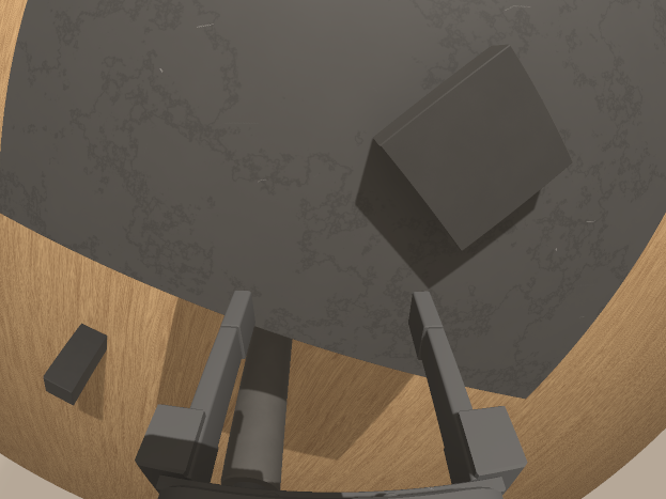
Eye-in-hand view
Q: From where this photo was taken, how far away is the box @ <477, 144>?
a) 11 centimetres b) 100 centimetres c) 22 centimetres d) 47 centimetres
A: c) 22 centimetres
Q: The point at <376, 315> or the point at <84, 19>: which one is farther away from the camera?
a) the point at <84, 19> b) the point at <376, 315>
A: b) the point at <376, 315>
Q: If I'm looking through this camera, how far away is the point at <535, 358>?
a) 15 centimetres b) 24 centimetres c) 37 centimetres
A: c) 37 centimetres
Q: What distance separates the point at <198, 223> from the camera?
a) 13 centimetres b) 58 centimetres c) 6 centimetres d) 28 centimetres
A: d) 28 centimetres
